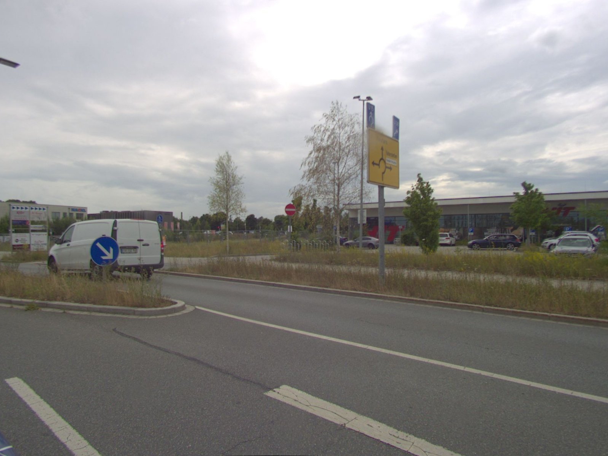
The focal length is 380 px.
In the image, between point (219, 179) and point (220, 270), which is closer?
point (220, 270)

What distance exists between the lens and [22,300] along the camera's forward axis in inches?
267

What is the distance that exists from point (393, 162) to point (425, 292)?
4008mm

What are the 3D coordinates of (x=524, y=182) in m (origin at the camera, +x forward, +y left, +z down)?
(34.40, -19.03, -3.87)

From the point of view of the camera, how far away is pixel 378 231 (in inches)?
2398

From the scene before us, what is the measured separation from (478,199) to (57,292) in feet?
181

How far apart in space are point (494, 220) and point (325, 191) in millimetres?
45483

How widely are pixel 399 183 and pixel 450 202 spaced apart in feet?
158

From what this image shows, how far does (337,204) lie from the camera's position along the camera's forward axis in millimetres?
19786

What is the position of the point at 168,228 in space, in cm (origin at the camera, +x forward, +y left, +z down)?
(1157, 425, 1)

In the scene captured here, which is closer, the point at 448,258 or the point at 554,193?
the point at 448,258

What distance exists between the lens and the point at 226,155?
83.7ft

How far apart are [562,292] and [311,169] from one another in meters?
12.9

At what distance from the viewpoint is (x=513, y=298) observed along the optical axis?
25.6ft

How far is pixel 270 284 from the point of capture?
35.3 feet

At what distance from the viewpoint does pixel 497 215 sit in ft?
187

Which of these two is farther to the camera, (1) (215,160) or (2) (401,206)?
(2) (401,206)

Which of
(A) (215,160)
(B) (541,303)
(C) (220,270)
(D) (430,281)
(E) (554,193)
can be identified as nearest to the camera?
(B) (541,303)

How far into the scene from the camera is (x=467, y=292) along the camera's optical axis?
8310mm

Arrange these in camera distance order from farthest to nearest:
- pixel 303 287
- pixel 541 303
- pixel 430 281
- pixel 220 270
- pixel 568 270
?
pixel 220 270 → pixel 568 270 → pixel 303 287 → pixel 430 281 → pixel 541 303

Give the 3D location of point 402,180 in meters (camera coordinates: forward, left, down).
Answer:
(10.66, -2.68, -1.28)

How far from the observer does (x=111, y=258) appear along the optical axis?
7383 mm

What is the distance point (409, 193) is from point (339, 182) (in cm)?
483
